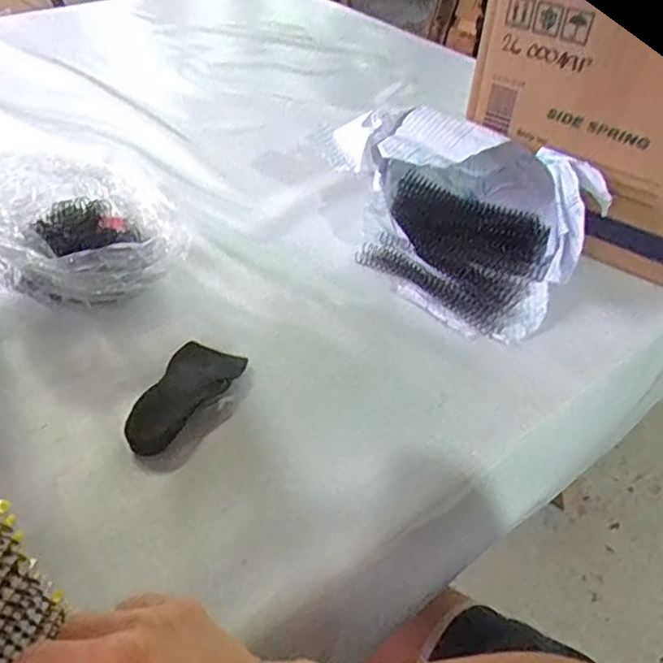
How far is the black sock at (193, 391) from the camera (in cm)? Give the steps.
Edge pixels: (136, 456), (237, 356)
Actual size ≈ 11.6 cm
Size in pixels = sqrt((237 - 136)^2 + (456 - 356)^2) = 142 px
Focal length ≈ 620 px
Depth = focal length * actual size / size in pixels = 620 * 11.6 / 142 = 50.6 cm
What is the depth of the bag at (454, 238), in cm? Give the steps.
Edge pixels: (343, 124), (606, 214)
Actual size ≈ 28.2 cm
Size in pixels = sqrt((606 - 343)^2 + (214 - 124)^2) = 278 px
Depth = focal length * actual size / size in pixels = 620 * 28.2 / 278 = 62.9 cm
